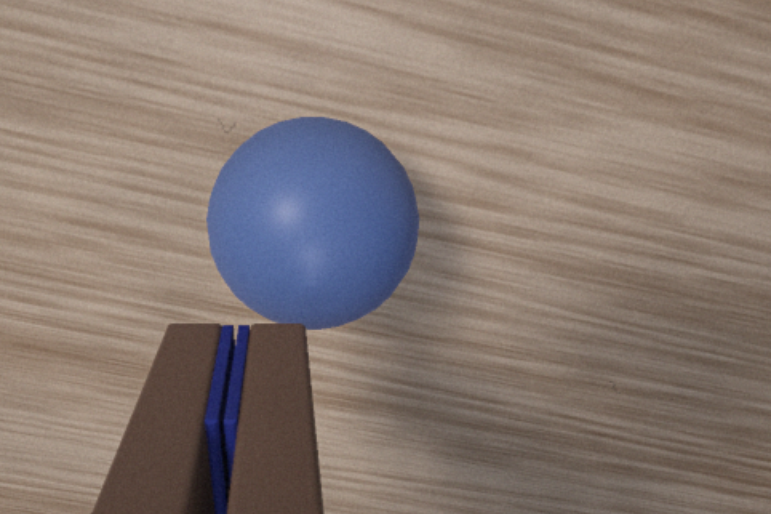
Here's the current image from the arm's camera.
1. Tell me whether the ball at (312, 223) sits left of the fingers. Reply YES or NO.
NO
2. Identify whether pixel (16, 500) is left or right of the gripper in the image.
left
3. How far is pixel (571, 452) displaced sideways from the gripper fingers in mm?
81 right
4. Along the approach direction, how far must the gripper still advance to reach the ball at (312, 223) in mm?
12
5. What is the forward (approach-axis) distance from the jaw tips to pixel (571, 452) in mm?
49
